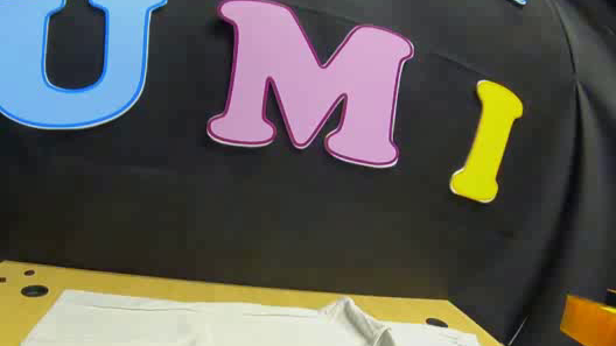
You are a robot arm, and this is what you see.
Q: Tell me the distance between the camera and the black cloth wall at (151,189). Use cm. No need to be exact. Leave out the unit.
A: 55
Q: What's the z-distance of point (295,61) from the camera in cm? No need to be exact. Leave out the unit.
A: 59
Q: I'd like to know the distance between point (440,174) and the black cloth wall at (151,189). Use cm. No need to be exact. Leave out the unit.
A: 53
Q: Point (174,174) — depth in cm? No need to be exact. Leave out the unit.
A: 56
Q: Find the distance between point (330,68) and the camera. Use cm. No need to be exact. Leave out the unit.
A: 62
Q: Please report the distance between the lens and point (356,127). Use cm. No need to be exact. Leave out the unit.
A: 65
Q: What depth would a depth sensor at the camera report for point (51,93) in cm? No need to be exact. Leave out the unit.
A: 46
